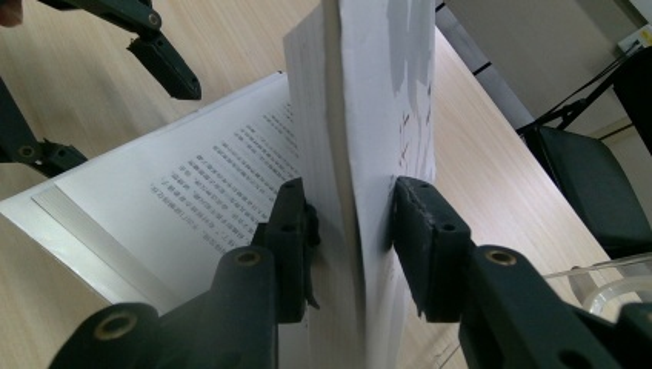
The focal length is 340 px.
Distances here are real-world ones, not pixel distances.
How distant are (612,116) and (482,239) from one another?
3.683ft

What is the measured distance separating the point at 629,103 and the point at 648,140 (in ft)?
0.316

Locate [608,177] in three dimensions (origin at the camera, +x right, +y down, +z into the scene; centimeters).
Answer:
(81.8, -1.8, 96.0)

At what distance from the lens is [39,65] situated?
0.207 meters

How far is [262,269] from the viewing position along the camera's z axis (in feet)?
0.207

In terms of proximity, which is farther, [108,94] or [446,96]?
[446,96]

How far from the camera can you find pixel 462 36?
163.8 cm

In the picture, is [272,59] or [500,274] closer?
[500,274]

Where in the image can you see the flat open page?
(192,191)

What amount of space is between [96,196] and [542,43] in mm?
1471

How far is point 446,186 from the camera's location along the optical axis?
327 mm

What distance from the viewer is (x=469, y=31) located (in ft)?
4.580

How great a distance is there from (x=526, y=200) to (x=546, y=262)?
7.0 centimetres

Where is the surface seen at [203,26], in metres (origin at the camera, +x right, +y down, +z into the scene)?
(-0.102, -0.131, 0.278)

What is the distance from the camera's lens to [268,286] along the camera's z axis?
5.8 cm

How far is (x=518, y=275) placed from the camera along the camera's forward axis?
2.40 inches

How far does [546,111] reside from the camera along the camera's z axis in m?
1.257
